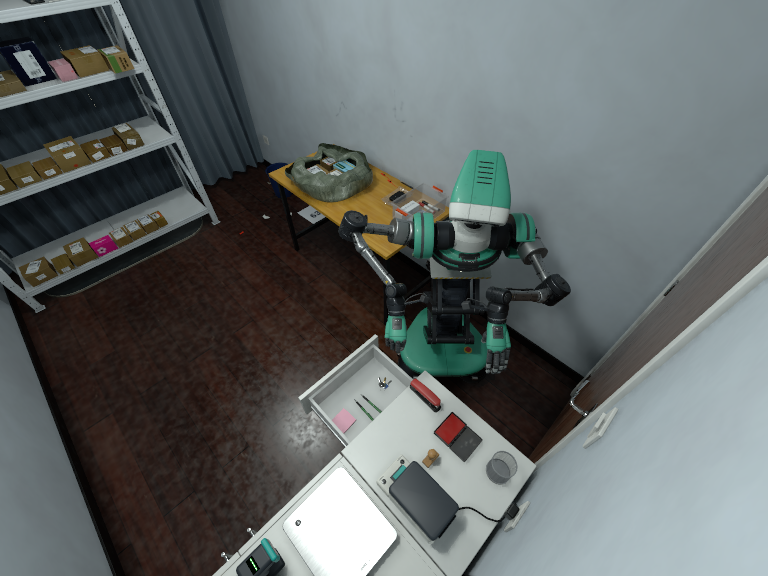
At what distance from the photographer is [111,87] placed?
9.033 feet

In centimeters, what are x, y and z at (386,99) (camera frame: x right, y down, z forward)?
(1.5, -114.8, 218.5)

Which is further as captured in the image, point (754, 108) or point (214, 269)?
point (214, 269)

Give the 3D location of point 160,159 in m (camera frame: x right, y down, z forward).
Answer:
(-2.009, -1.155, 3.225)

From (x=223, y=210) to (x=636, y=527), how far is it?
3.774 m

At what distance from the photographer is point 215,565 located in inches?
67.70

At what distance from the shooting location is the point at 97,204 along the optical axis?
3.132 metres

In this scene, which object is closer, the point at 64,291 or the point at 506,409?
the point at 506,409

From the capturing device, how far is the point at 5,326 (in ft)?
7.735

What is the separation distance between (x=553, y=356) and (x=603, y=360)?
0.442m

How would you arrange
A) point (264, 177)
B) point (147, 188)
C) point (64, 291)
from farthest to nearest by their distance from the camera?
point (264, 177) > point (147, 188) > point (64, 291)

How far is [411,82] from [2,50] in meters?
2.268

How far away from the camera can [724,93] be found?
113.5 centimetres

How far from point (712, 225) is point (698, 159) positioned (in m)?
0.261

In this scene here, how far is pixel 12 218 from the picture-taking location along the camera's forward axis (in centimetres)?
272.8

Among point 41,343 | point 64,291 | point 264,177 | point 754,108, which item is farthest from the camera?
point 264,177

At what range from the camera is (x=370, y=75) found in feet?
7.130

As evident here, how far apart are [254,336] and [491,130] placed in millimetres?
2002

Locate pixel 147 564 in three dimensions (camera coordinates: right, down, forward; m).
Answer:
(-1.136, 1.328, 1.724)

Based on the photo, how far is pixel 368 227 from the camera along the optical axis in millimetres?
1412

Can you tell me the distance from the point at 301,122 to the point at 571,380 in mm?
2844

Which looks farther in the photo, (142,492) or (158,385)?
(158,385)

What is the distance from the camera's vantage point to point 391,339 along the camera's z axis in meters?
1.246
